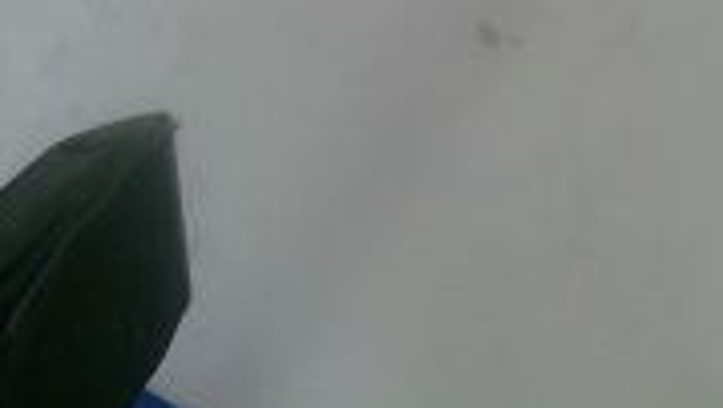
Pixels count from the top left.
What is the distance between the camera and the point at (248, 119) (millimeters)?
345 millimeters
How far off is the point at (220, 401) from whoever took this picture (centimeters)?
35.7 centimeters
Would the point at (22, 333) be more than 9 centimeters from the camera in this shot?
nope
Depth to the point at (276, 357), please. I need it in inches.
13.9 inches
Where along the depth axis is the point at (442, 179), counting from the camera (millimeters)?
338 millimeters
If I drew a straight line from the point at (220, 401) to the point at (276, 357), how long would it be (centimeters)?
2.8 centimeters
